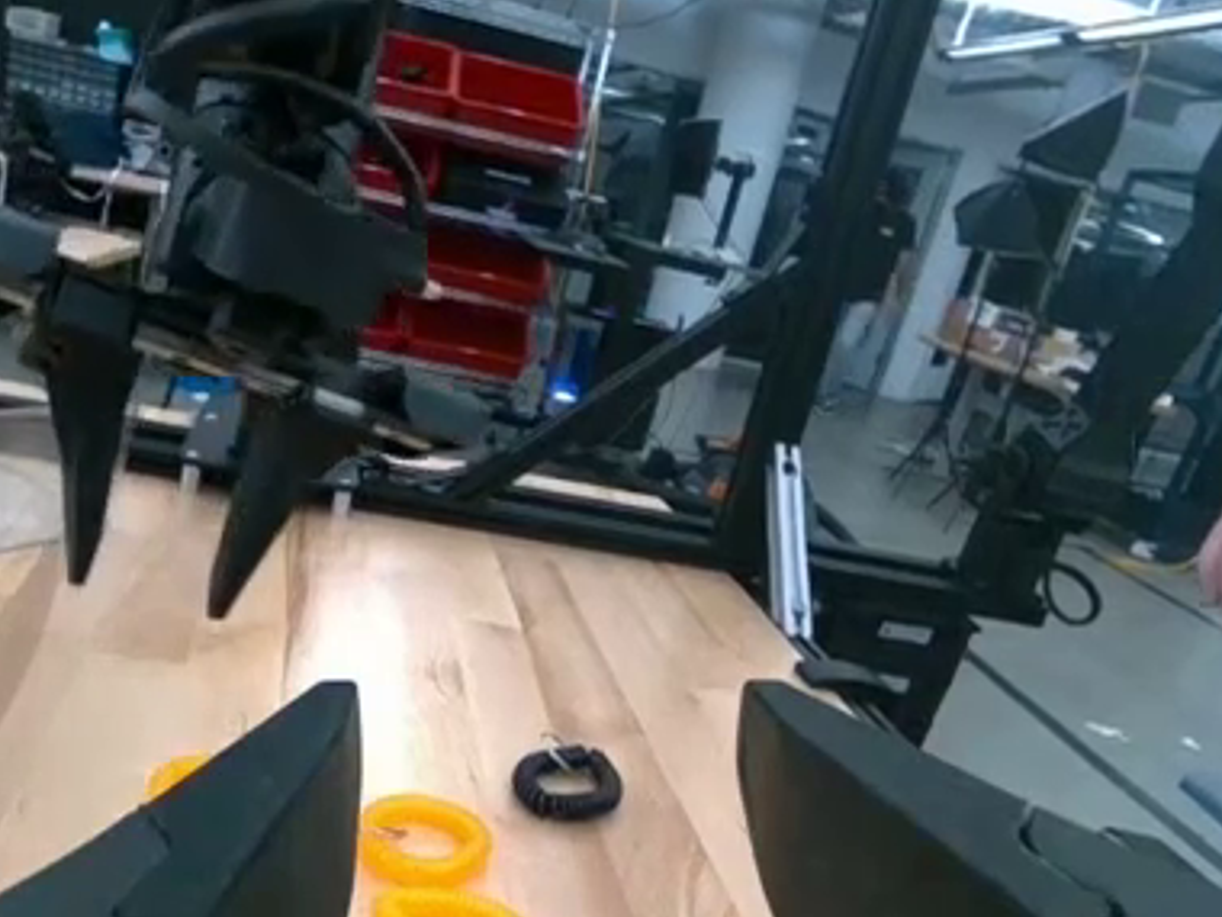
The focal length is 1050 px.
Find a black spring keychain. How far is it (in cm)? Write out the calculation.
Position in the image: (564, 757)
Endpoints: (516, 766), (620, 801)
Span in pixels = sqrt((620 - 516)^2 + (801 - 766)^2) = 110 px
Actual span ≈ 4.8 cm
Distance = focal length * actual span / span in pixels = 1050 * 4.8 / 110 = 45.8 cm
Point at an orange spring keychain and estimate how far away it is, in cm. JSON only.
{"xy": [406, 812], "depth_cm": 42.2}
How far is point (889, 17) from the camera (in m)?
0.69
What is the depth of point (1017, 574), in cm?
87.1
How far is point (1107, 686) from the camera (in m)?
3.56
